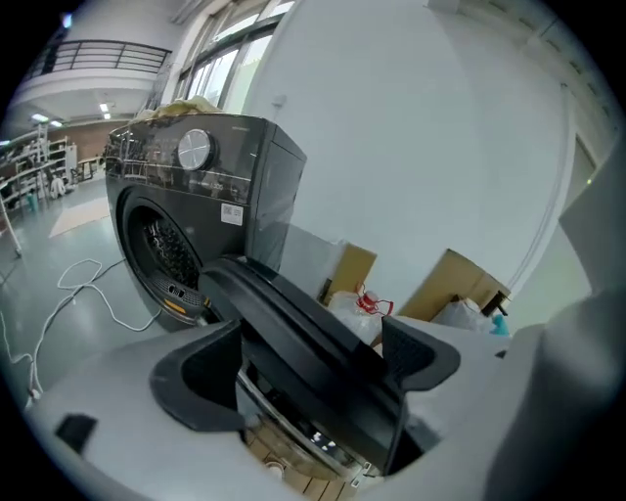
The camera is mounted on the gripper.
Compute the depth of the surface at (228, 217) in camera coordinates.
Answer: 228mm
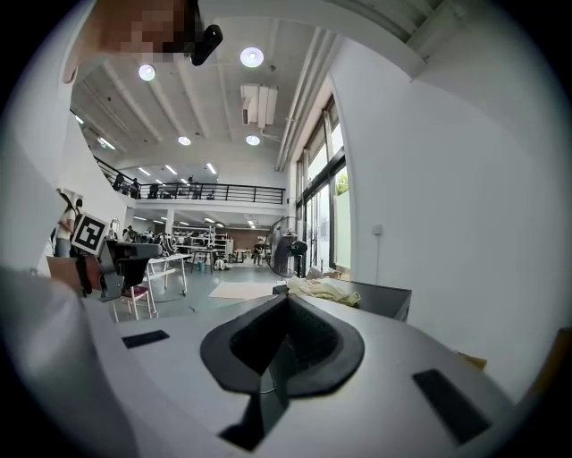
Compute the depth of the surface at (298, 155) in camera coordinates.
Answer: 4741mm
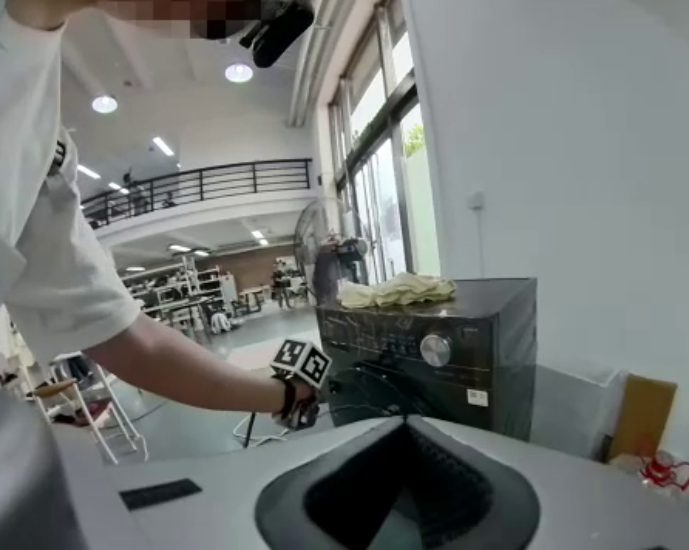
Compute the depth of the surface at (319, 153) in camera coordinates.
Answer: 4692mm
